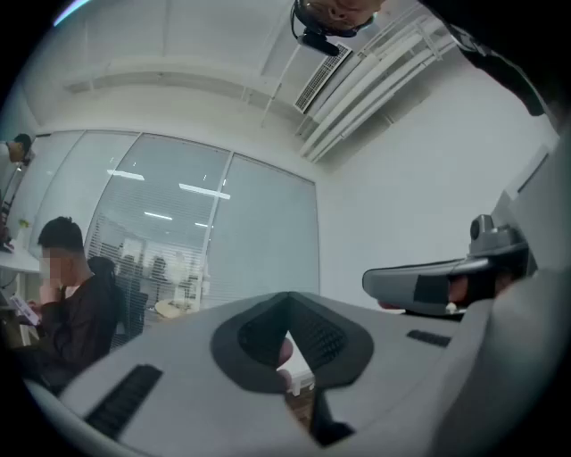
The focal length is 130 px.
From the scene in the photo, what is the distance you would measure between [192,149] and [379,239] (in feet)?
6.502

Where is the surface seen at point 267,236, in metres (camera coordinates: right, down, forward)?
(-0.175, 0.078, 1.180)

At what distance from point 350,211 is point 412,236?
71.0 centimetres

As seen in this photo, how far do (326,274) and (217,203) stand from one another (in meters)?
1.241

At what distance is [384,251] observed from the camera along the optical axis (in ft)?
3.331

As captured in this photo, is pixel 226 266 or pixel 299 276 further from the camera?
pixel 299 276

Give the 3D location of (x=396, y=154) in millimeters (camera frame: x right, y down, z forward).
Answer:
(1212, -803, 1138)

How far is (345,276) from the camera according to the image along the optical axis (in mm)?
1218

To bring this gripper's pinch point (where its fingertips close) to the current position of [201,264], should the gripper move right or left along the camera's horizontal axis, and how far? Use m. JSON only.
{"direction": "left", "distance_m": 0.630}

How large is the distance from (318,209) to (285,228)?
20.87 inches

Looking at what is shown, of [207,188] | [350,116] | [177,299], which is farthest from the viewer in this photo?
[350,116]

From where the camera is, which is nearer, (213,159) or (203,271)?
(203,271)

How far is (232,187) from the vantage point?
1.159m

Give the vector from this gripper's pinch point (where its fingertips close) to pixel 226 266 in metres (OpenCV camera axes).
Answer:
(-0.469, 0.244, 0.839)

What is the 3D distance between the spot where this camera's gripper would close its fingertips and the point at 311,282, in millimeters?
1246

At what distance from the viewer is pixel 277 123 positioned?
69.53 inches

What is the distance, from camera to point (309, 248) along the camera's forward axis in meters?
1.340

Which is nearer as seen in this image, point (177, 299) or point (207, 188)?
point (177, 299)

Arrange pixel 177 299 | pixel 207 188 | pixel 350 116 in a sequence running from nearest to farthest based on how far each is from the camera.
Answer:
pixel 177 299
pixel 207 188
pixel 350 116

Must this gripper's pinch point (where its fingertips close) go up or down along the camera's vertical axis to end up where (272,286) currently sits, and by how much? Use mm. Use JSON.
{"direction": "down", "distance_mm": 438}

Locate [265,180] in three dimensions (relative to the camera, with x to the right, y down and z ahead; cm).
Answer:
(-22.4, -48.6, 134.9)

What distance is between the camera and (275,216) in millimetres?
1277

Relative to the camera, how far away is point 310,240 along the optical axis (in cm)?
138.1

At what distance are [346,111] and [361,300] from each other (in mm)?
2159

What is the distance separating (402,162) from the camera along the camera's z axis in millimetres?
1067

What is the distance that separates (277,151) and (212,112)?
1.005 metres

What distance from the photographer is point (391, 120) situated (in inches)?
48.70
